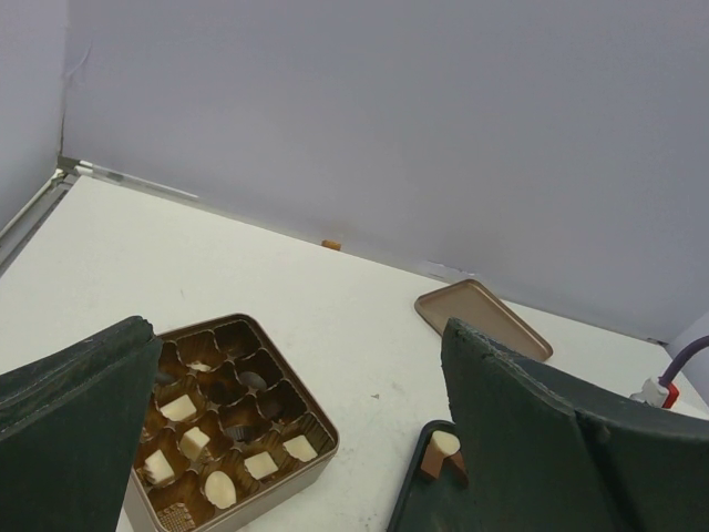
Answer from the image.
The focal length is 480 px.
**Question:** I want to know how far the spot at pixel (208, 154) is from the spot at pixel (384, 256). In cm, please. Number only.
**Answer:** 34.4

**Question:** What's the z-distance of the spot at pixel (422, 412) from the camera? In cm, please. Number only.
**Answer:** 59.8

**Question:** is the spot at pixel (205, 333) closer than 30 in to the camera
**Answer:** Yes.

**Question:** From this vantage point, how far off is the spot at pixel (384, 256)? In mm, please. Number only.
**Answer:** 856

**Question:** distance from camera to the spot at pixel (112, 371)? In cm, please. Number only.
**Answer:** 11.1

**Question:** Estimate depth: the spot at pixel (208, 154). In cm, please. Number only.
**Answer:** 71.9

